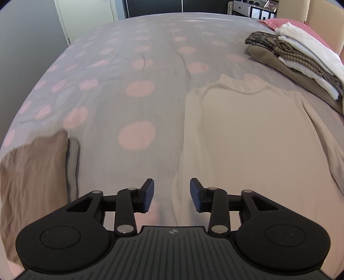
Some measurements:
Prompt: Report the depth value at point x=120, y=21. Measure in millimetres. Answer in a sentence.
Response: Looking through the camera, point x=120, y=21 is about 997 mm away.

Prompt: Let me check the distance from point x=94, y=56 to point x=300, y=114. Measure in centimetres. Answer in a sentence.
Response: Point x=94, y=56 and point x=300, y=114 sit about 80.5 cm from each other.

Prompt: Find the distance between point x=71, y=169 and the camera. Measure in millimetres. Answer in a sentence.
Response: The camera is separated from point x=71, y=169 by 246 mm.

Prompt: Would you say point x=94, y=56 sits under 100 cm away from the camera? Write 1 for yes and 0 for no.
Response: 1

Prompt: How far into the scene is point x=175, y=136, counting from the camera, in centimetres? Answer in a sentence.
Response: The distance from the camera to point x=175, y=136 is 30.4 cm.

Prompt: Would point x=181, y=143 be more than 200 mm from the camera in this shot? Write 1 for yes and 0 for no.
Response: 1

